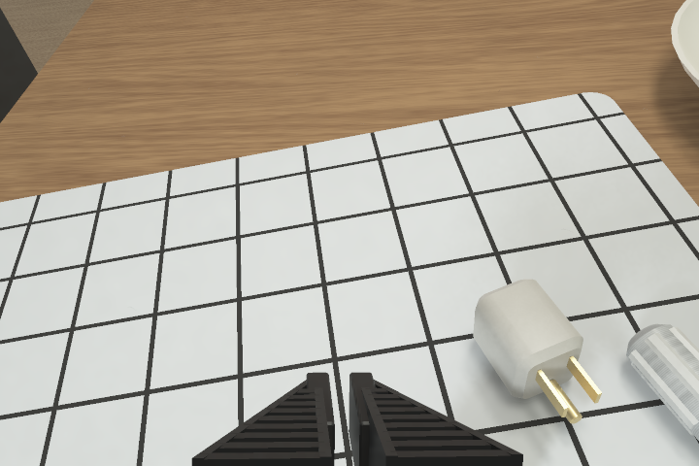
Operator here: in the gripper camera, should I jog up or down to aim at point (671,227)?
up

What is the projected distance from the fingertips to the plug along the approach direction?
1.8 inches

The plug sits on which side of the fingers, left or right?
right

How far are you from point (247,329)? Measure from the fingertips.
4.4 inches

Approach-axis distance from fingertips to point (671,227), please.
4.4 inches

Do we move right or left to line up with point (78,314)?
left

